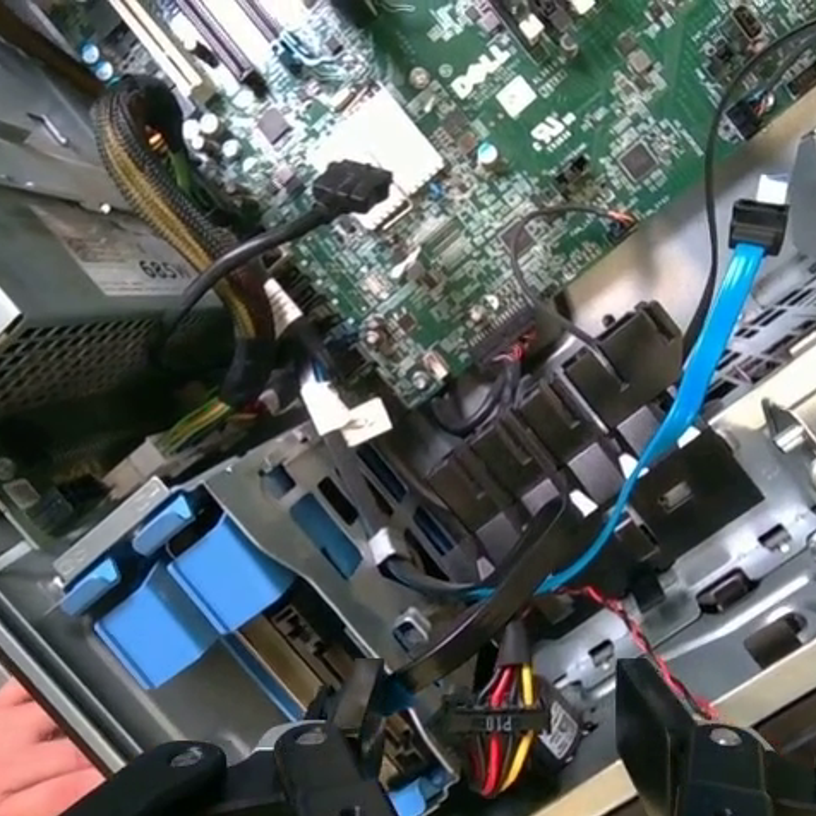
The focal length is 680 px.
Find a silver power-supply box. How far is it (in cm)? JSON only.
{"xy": [36, 299], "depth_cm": 17.9}
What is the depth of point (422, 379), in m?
0.306
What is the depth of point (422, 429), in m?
0.329
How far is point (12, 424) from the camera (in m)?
0.218
